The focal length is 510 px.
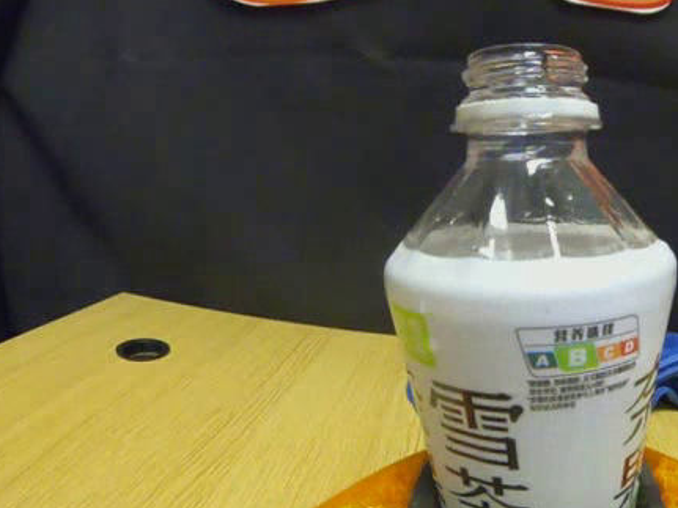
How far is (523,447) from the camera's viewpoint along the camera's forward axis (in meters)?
0.084

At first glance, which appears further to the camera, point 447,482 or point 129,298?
point 129,298

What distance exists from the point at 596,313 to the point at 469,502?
6.1 cm

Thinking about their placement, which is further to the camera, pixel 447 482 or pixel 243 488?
pixel 243 488

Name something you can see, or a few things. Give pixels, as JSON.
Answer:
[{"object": "water bottle", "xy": [530, 398]}, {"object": "wooden table", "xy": [125, 445]}]

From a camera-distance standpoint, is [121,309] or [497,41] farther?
[121,309]

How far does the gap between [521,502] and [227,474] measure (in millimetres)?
256

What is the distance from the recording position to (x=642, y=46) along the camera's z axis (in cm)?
36.3

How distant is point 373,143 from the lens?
47.4 cm

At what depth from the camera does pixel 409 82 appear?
17.64 inches

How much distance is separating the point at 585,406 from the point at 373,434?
29.1cm

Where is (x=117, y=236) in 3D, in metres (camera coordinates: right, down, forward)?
(-0.295, -0.021, 0.612)

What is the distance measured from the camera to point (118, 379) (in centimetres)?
41.2

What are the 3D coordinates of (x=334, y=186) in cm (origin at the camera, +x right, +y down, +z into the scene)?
(-0.6, -7.5, 49.9)

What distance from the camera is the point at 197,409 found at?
375mm

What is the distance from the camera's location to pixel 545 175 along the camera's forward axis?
3.33 inches

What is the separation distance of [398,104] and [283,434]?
0.338 metres

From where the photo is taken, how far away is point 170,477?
28.6 centimetres
